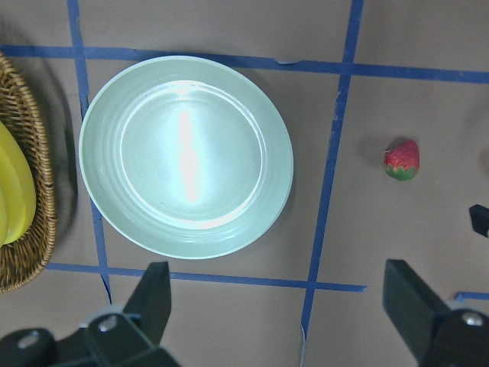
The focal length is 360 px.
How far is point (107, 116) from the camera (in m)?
0.32
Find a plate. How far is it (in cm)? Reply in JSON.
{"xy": [187, 162], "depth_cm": 34.7}
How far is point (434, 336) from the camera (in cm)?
10.4
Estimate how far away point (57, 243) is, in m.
0.40
